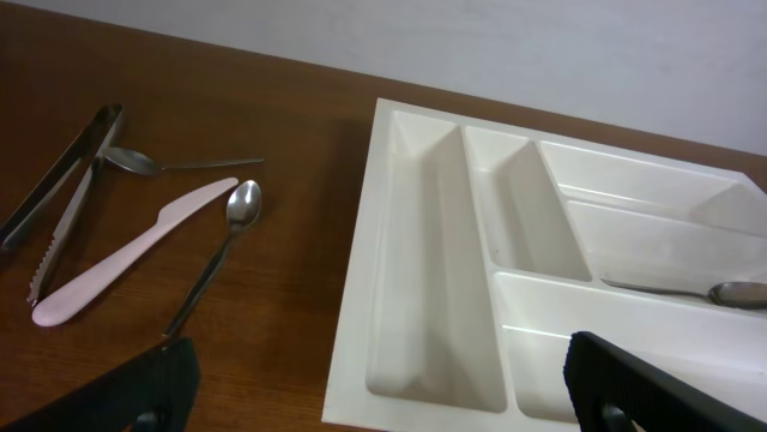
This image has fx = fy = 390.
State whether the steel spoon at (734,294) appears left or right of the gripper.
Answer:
For the steel spoon at (734,294), it's right.
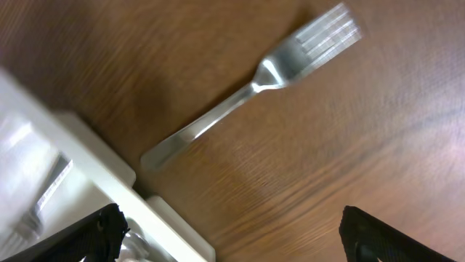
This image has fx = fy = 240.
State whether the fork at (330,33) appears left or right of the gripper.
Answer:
For the fork at (330,33), it's right.
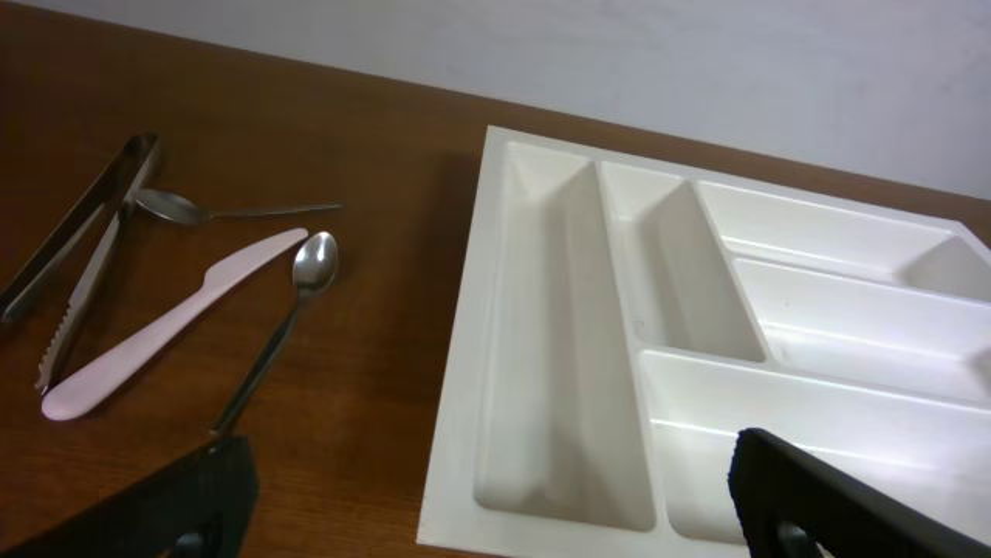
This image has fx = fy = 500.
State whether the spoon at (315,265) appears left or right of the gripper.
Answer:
For the spoon at (315,265), it's left.
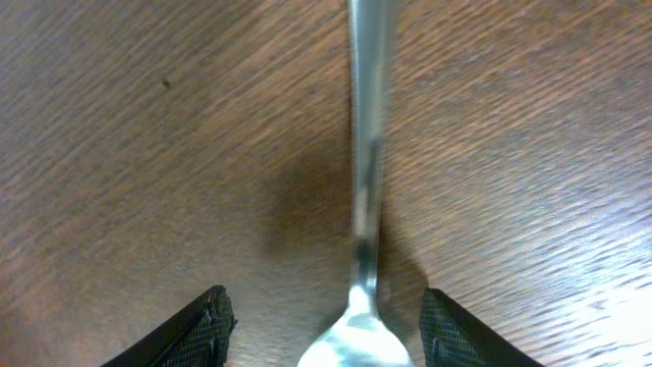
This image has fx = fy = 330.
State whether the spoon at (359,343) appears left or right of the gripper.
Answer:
For the spoon at (359,343), it's right.
